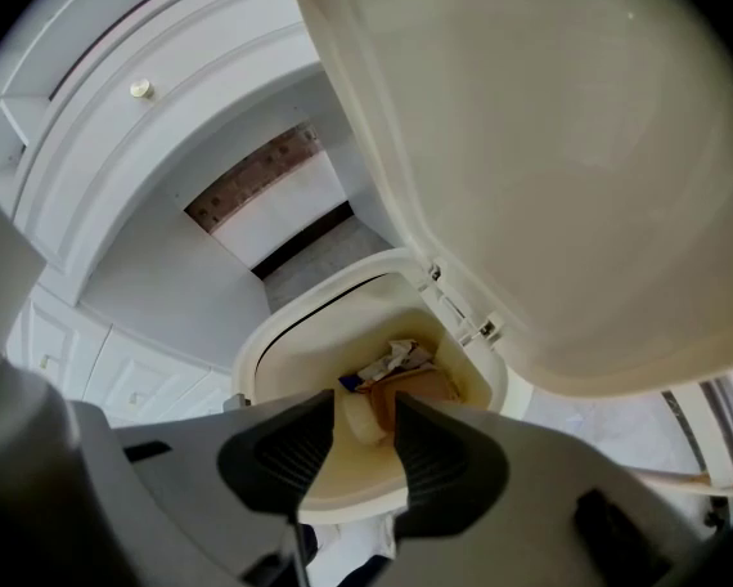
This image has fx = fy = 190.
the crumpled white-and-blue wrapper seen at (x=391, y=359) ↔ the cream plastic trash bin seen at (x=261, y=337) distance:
10.9 in
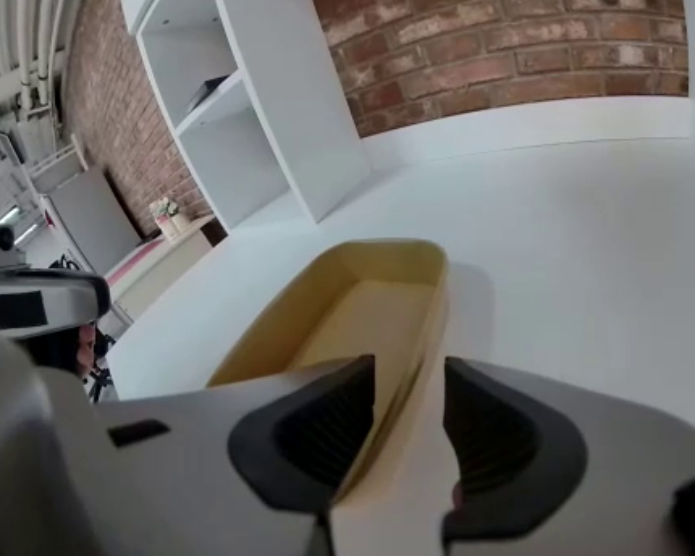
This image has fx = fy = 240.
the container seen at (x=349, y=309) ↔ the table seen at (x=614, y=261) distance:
8.8 in
